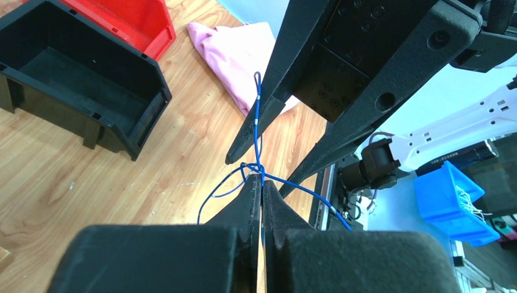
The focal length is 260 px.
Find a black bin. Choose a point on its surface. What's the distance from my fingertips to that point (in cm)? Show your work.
Where the fingertips would meet: pixel (261, 182), depth ≈ 14.9 cm
Black bin: pixel (80, 79), depth ≈ 36.2 cm
Forward = object depth - fingertip depth = 36.2 - 14.9 = 21.3 cm
Right of the fingertips ≈ -25.4 cm
Down from the fingertips ≈ -11.6 cm
Distance = sqrt(forward^2 + right^2 + down^2) = sqrt(21.3^2 + (-25.4)^2 + (-11.6)^2) = 35.1 cm
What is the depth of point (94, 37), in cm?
33.1
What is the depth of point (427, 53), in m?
0.11
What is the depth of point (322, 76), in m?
0.17
